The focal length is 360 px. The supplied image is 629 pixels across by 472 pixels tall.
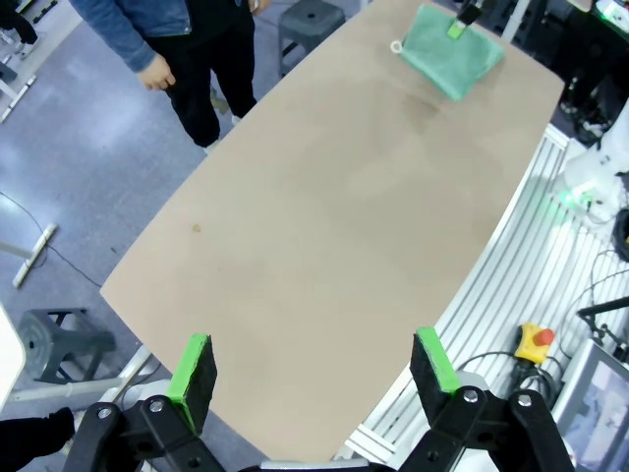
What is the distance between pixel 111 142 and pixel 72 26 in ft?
5.633

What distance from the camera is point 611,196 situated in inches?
28.35

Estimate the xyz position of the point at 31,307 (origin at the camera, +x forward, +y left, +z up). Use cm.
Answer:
(162.5, 167.8, -38.4)

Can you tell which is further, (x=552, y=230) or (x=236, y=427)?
(x=552, y=230)

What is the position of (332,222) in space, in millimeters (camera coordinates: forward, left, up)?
(706, -37, 40)

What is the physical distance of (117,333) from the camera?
156.9 centimetres

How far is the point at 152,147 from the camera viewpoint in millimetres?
1819

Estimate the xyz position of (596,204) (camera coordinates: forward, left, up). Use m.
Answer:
(0.765, -0.781, 0.107)

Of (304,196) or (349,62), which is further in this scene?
(349,62)

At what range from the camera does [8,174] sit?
74.40 inches

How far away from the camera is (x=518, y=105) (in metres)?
0.756

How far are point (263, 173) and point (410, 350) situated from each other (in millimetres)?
465

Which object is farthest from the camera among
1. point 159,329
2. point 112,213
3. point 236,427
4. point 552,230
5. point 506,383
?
point 112,213

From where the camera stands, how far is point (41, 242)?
5.517 ft

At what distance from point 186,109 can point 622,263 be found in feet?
5.055

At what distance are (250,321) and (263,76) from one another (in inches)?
65.76

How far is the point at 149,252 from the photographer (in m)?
0.717

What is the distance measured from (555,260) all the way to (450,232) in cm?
37.9

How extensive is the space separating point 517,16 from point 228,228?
5.983 ft

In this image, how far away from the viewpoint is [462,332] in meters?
0.762

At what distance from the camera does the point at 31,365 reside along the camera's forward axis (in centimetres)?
113.3

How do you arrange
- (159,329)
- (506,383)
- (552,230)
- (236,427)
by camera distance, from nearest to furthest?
1. (236,427)
2. (159,329)
3. (506,383)
4. (552,230)

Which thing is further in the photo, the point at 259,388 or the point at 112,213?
the point at 112,213
